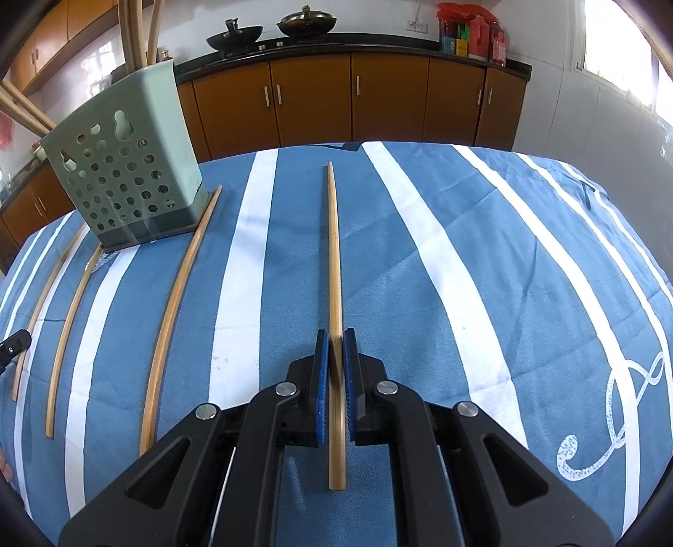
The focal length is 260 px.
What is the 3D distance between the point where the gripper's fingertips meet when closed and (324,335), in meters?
0.02

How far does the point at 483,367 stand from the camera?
113mm

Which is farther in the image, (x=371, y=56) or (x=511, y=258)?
(x=371, y=56)

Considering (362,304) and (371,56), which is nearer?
(362,304)

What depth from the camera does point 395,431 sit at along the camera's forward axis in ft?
0.20

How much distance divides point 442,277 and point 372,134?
130.6 cm

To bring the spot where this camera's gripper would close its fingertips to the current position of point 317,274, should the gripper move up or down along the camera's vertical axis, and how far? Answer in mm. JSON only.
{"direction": "up", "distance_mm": 36}

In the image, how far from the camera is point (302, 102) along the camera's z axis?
103.3 cm

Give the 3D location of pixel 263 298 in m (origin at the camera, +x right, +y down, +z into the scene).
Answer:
(-0.043, 0.015, 0.148)

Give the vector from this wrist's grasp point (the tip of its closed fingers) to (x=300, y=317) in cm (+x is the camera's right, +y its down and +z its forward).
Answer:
(-2.1, -1.2, 1.0)

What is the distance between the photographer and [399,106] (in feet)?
3.65

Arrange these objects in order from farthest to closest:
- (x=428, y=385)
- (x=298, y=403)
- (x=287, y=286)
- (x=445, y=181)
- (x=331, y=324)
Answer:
1. (x=445, y=181)
2. (x=287, y=286)
3. (x=331, y=324)
4. (x=428, y=385)
5. (x=298, y=403)

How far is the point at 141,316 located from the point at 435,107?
1.50 meters

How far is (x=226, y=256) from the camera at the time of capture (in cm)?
17.2

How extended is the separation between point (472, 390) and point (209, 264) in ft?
0.59

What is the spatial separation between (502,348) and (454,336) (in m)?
0.03

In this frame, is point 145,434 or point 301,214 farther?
point 301,214

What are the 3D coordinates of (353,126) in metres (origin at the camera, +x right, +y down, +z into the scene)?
(0.084, -0.748, 1.179)

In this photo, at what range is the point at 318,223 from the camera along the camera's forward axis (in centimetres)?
19.1

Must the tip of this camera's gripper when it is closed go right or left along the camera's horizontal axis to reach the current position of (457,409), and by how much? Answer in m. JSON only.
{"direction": "right", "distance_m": 0.035}

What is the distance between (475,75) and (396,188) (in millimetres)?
1441

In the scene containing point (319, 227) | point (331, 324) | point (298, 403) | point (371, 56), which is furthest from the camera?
point (371, 56)

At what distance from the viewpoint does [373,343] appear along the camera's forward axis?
0.13 meters

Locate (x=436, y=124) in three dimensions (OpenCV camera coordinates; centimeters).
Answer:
(56.0, -83.1, 120.4)

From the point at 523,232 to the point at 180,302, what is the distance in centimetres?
27.4

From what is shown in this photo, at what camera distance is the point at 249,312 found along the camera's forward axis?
0.14 metres

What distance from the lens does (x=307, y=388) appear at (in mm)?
82
